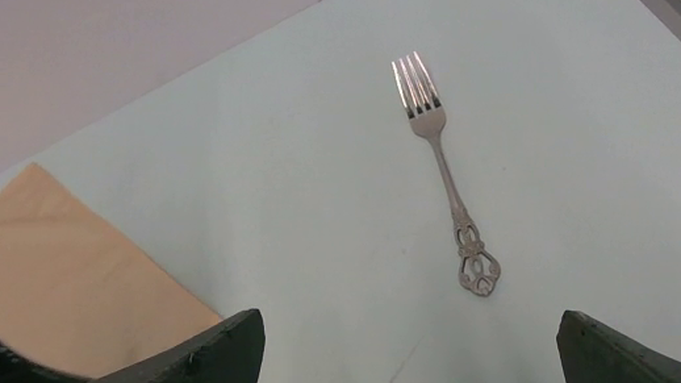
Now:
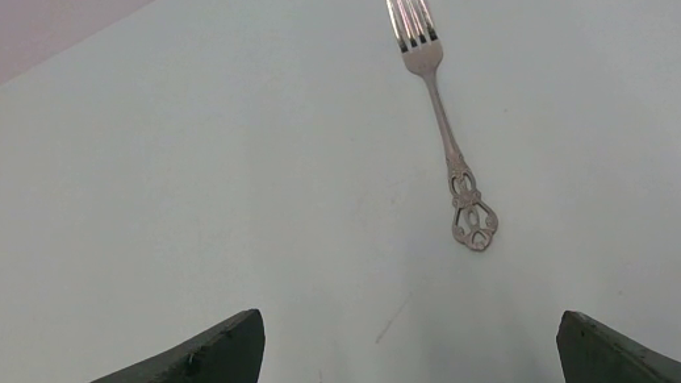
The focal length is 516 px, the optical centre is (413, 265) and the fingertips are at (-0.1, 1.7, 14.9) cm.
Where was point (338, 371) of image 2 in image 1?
out of view
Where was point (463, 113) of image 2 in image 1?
[466, 172]
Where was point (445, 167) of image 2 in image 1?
[450, 220]
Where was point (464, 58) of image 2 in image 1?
[468, 124]
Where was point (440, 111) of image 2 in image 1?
[445, 170]
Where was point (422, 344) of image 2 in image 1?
[433, 382]
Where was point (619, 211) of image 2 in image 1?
[612, 258]
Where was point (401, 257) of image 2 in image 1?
[412, 302]
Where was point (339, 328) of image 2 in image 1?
[354, 369]
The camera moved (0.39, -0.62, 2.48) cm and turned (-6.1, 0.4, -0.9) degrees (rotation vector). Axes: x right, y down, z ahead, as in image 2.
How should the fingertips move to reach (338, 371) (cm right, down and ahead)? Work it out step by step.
In image 1: out of view, so can't triangulate
Estimated depth: about 27.7 cm
Right of the camera = (x - centre x) * depth / focal length = (338 - 413) * 27.7 / 516 = -4.0 cm
Down from the camera = (y - centre y) * depth / focal length = (371 - 265) * 27.7 / 516 = 5.7 cm
Offset = (right, down, depth) - fingertips = (-4.0, 5.7, 27.7) - (-0.1, 1.7, 14.9) = (-3.9, 4.0, 12.8) cm
Would closing now pinch that exact spot? no
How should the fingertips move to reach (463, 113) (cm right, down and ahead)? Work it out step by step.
In image 1: (466, 172)
Lens distortion: small
Without the rotation = (466, 172) rotated by (6.1, -0.4, 0.9) degrees = (466, 115)
Disparity in x = 466 - 463 = 3 px, too small to triangulate
Estimated depth: about 31.6 cm
Right of the camera = (x - centre x) * depth / focal length = (463 - 413) * 31.6 / 516 = 3.1 cm
Down from the camera = (y - centre y) * depth / focal length = (113 - 265) * 31.6 / 516 = -9.3 cm
Offset = (right, down, depth) - fingertips = (3.1, -9.3, 31.6) - (-0.1, 1.7, 14.9) = (3.2, -11.0, 16.7) cm
Would closing now pinch that exact spot? no
